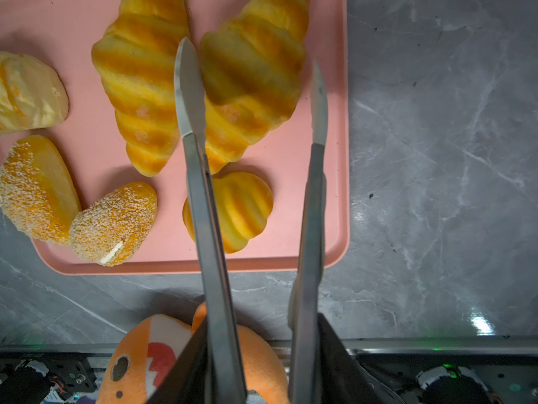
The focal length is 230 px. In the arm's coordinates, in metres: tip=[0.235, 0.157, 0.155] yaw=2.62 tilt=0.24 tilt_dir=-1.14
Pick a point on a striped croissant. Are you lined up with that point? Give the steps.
Striped croissant: pixel (251, 55)
Where the gripper would land: (288, 200)
Error right in the image ~ -0.025 m
Error up in the image ~ 0.111 m
Image right, in the arm's axes = (cos(yaw), sin(yaw)) = (cos(2.62), sin(2.62)) = (-0.867, 0.498)
Image up, in the arm's axes = (-sin(yaw), cos(yaw)) = (-0.498, -0.867)
Move = error right * image right + error up * image up = -0.025 * (-0.867, 0.498) + 0.111 * (-0.498, -0.867) = (-0.034, -0.109) m
New position = tip + move = (0.235, 0.157) + (-0.034, -0.109) = (0.201, 0.048) m
Distance to move = sqrt((-0.034)**2 + (-0.109)**2) = 0.114 m
Lined up (within 0.02 m)? 0.114 >= 0.02, so no
